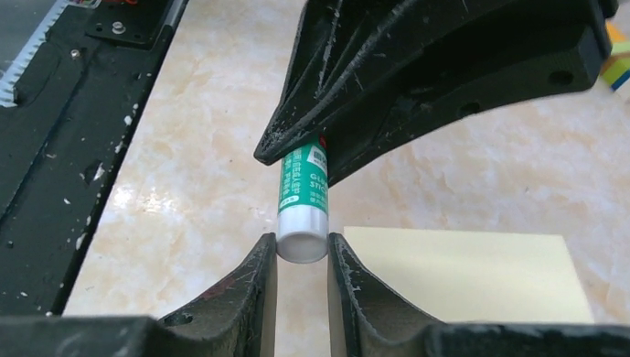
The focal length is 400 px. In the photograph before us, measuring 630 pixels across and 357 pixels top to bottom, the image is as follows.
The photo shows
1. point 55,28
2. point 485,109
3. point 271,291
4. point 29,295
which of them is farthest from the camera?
point 55,28

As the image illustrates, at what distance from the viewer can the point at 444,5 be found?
0.123 m

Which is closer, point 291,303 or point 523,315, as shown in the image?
point 291,303

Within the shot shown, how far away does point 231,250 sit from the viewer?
0.325 m

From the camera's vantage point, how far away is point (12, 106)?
35.8 cm

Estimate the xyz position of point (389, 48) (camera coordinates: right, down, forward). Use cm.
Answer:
(2.5, -4.4, 13.6)

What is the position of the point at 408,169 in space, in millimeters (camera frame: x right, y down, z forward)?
(94, -8, 401)

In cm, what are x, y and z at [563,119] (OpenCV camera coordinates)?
(30.4, -7.2, 48.2)

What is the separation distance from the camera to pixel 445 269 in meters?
0.345

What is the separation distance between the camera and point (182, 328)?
0.218ft

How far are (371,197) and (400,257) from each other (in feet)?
0.208

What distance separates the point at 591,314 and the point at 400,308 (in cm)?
36.0

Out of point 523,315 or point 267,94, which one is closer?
point 523,315

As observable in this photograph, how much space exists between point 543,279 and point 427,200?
126 mm

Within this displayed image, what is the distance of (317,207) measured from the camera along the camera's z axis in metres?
0.141

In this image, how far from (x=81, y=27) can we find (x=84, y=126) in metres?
0.136

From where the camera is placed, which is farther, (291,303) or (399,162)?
(399,162)

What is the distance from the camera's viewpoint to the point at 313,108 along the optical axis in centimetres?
15.5

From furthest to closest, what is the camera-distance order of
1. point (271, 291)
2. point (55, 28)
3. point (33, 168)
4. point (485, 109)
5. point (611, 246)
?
point (55, 28) → point (611, 246) → point (33, 168) → point (485, 109) → point (271, 291)

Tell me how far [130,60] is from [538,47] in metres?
0.401

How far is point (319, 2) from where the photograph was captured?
0.173 m

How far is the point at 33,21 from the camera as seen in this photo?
422mm

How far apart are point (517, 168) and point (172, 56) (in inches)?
15.54
